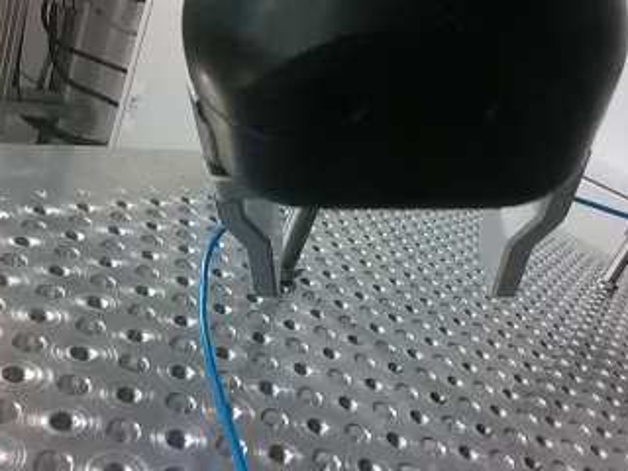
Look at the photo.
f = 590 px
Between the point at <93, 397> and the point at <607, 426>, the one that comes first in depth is the point at <93, 397>.
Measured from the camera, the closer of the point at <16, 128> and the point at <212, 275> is the point at <212, 275>.
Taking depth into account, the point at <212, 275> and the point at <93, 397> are 92 millimetres apart.
